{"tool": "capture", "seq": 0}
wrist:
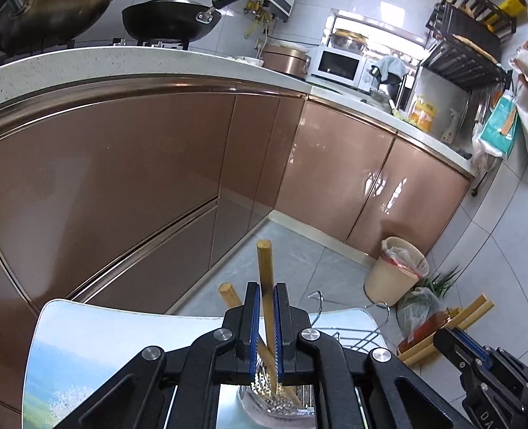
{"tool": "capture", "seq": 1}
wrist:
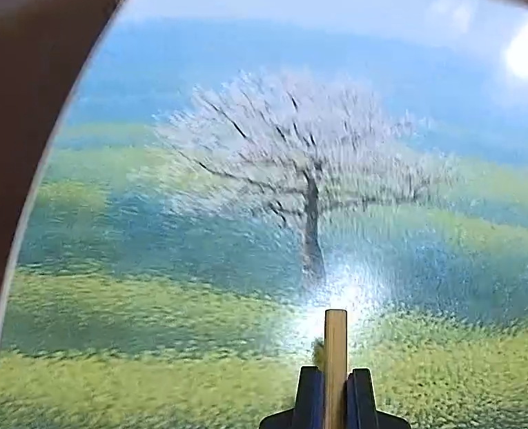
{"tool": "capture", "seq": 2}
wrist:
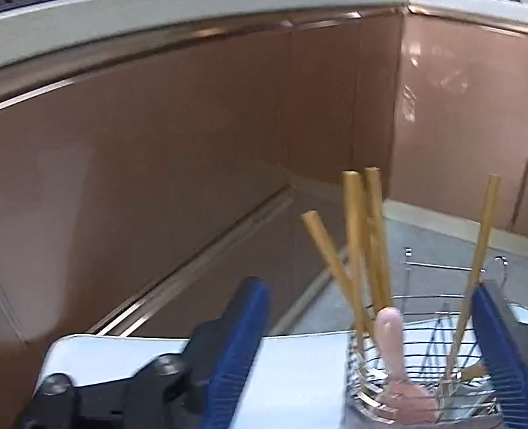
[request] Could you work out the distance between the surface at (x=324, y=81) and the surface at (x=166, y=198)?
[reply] 433 mm
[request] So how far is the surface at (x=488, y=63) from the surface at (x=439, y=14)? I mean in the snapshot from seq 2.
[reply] 202 mm
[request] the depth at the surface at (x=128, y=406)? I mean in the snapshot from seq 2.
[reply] 75 mm
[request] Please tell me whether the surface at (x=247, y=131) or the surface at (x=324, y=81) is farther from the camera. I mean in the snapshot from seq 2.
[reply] The surface at (x=324, y=81)
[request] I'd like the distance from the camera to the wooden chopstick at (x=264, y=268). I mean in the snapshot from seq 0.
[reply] 118 mm
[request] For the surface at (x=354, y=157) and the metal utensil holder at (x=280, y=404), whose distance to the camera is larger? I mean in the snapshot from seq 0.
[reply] The surface at (x=354, y=157)
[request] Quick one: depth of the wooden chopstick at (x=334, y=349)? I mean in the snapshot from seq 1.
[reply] 129 mm
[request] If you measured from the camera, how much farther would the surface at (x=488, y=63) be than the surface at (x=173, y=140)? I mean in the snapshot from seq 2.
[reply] 439 mm
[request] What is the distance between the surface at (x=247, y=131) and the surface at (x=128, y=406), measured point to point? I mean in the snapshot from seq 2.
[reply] 602 mm
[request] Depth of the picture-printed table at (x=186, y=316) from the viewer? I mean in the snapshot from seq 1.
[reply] 148 mm
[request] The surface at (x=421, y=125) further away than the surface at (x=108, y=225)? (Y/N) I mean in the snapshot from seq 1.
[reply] Y
